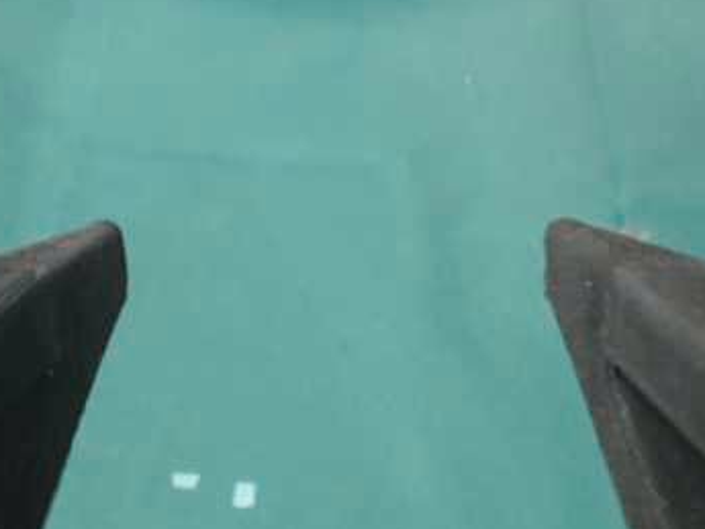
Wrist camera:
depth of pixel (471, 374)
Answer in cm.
50.2 centimetres.
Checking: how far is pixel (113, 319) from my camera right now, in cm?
15.8 centimetres.
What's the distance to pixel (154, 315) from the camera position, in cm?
49.7 centimetres.
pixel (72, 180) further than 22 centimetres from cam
Yes.
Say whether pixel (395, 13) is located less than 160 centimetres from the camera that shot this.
Yes.
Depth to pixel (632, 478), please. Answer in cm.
13.8 centimetres.
